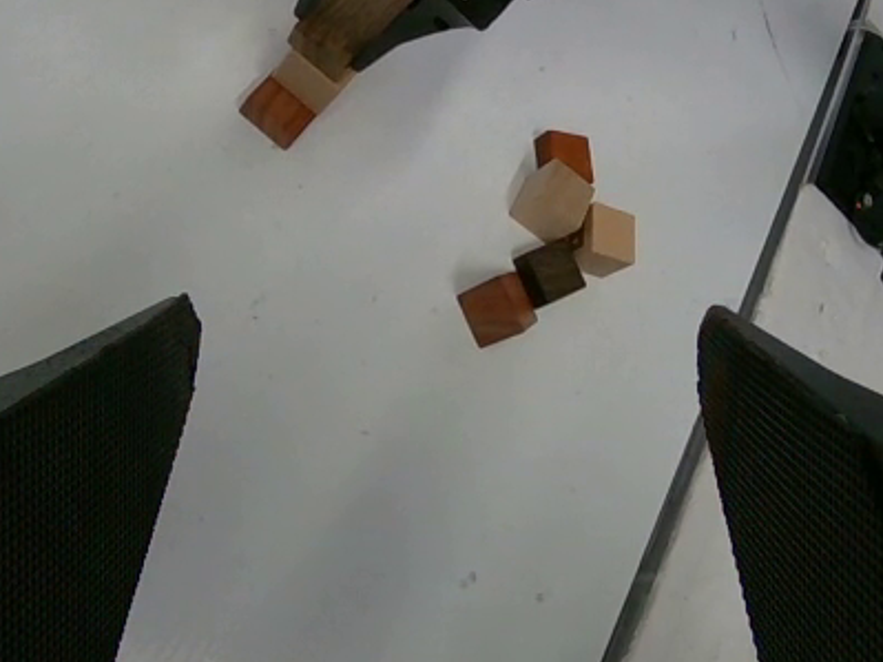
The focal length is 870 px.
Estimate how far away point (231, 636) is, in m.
0.341
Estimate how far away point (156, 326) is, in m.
0.130
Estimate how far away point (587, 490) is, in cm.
45.0
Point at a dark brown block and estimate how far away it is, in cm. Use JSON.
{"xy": [496, 308], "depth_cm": 43.6}
